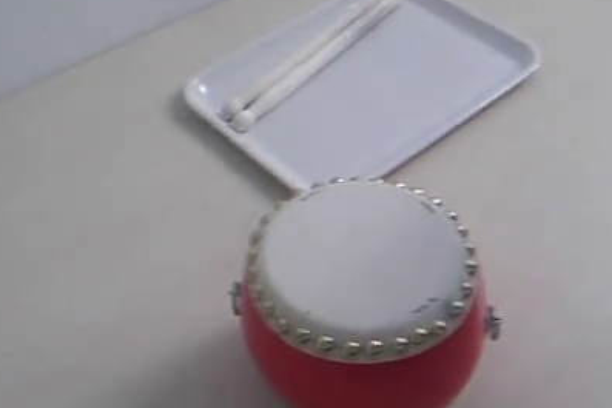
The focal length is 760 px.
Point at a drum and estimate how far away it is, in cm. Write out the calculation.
Pixel: (369, 317)
Edges: (248, 346), (479, 269)
Size in the image = sqrt((479 - 248)^2 + (346 - 269)^2) = 243 px
True size: about 12.9 cm
Distance from the camera = focal length * true size / size in the image = 760 * 12.9 / 243 = 40.3 cm
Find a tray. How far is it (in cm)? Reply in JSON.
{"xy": [437, 63], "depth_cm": 64.1}
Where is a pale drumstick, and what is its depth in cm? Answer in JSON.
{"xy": [307, 71], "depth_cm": 63.1}
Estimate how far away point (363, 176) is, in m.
0.566
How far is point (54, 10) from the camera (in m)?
0.617
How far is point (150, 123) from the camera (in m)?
0.618
